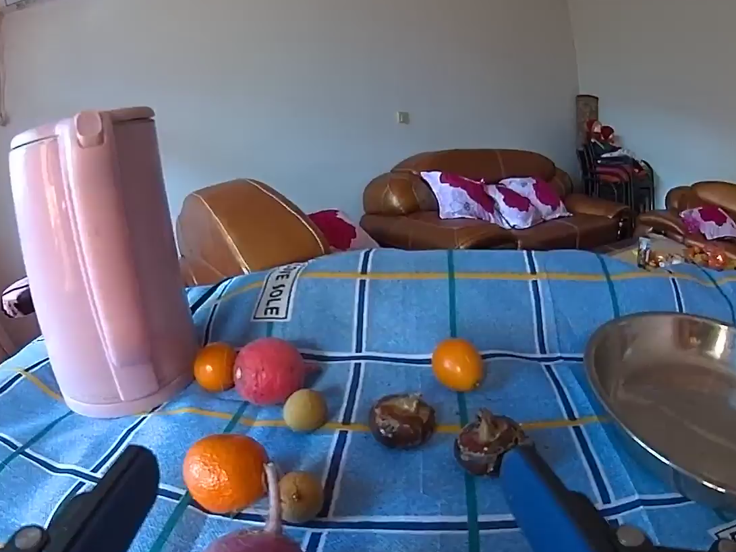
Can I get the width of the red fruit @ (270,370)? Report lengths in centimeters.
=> 5.0 centimeters
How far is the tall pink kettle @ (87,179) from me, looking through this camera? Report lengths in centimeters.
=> 17.9 centimeters
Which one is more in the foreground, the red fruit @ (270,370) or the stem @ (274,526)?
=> the stem
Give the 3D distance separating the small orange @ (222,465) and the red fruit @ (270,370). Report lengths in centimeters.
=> 9.1 centimeters
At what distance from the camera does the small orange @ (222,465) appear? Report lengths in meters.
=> 0.197 meters
